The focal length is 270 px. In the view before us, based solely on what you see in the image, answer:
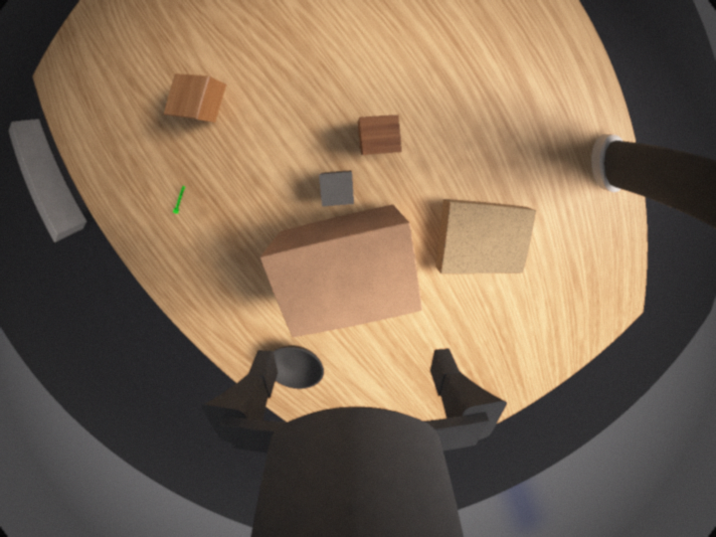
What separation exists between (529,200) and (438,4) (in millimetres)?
271

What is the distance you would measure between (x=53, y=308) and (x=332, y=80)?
2.517 meters

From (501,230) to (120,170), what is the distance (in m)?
0.501

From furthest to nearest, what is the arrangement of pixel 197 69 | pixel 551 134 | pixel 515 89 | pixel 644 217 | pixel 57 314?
pixel 57 314 > pixel 644 217 > pixel 551 134 > pixel 515 89 > pixel 197 69

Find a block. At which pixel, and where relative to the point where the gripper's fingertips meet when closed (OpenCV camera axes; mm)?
(336, 188), offset (-18, -132, 111)

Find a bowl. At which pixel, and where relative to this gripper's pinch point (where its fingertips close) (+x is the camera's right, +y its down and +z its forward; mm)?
(297, 367), offset (-88, 95, 239)

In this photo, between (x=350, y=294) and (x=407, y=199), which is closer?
(x=350, y=294)

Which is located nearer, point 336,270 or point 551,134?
point 336,270

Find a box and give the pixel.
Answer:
(344, 270)

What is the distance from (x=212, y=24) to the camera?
196 mm

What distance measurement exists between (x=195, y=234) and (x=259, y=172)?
116 mm

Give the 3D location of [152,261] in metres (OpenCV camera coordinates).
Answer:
(-0.289, -0.011, 0.312)

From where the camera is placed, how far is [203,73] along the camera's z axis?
0.223 m

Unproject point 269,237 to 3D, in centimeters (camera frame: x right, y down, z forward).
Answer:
(-10.3, -3.7, 30.9)

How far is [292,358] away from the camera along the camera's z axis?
38.0 cm

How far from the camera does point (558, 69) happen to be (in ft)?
0.742

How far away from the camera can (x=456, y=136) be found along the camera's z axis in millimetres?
270

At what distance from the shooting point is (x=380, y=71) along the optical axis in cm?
23.9

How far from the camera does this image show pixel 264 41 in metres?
0.215

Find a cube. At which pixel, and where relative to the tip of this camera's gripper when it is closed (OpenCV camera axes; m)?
(379, 134), offset (0.022, -0.179, 0.087)

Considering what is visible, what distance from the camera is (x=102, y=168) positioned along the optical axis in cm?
25.0

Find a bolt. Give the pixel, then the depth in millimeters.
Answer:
(179, 201), 278 millimeters
